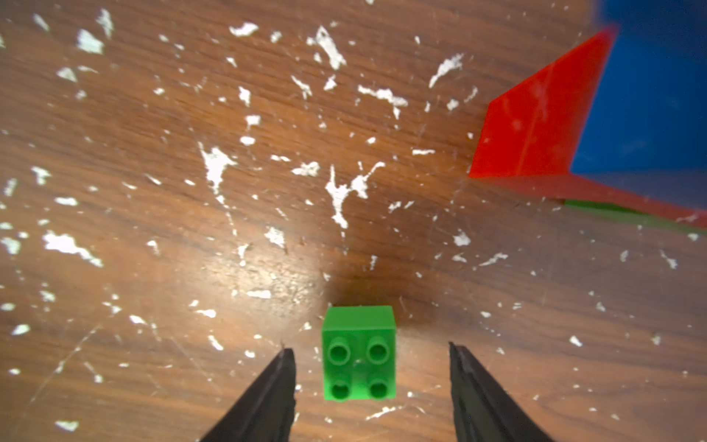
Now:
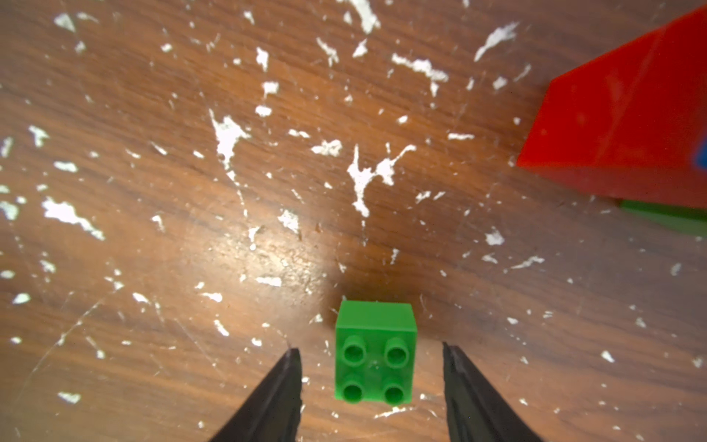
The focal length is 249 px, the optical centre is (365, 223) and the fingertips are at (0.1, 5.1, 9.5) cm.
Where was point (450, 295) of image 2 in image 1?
[427, 295]
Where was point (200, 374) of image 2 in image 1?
[196, 390]
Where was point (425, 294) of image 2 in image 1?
[404, 295]
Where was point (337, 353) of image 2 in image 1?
[324, 355]
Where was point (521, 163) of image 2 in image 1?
[472, 173]
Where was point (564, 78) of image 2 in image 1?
[499, 100]
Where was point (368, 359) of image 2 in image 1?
[352, 357]
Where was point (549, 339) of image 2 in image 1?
[521, 329]
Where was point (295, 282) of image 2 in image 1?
[284, 293]
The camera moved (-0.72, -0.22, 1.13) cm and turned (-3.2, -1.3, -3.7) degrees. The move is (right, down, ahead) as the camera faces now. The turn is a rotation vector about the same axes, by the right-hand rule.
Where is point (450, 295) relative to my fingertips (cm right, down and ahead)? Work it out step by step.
Match in image 1: (427, 295)
Lens distortion: small
With the camera's turn undone = (427, 295) rotated by (3.2, 1.3, 3.7) degrees = (428, 284)
Disparity in x = 428 − 450 = -22 px
Pixels from centre = 428 − 365 = 63 px
Depth = (focal length × move right − pixels from centre × move ahead) ÷ disparity = (249 × (-0.72) − 63 × 1.13) ÷ (-22) = (-179.28 − 71.19) ÷ (-22) = -250.47 ÷ (-22) = 11.4 cm
Right of the camera ≈ 3.9 cm
Down from the camera ≈ 3.1 cm
From the fingertips = (right, down, depth) − fingertips = (3.9, 3.1, 11.4) − (0.1, 5.1, 9.5) = (3.8, -2.0, 1.9) cm
Between the fingers? no
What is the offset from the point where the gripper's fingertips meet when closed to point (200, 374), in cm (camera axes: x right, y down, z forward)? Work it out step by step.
Match in image 1: (196, 390)
Lens distortion: small
With the camera's turn undone = (196, 390) rotated by (3.2, 1.3, 3.7) degrees = (200, 358)
Disparity in y = 358 − 374 = -16 px
Pixels from centre = 358 − 223 = 135 px
Depth = (focal length × move down − pixels from centre × move ahead) ÷ disparity = (249 × (-0.22) − 135 × 1.13) ÷ (-16) = (-54.78 − 152.55) ÷ (-16) = -207.33 ÷ (-16) = 13.0 cm
Right of the camera ≈ -8.7 cm
Down from the camera ≈ 7.4 cm
From the fingertips = (right, down, depth) − fingertips = (-8.7, 7.4, 13.0) − (0.1, 5.1, 9.5) = (-8.8, 2.3, 3.5) cm
Between the fingers? no
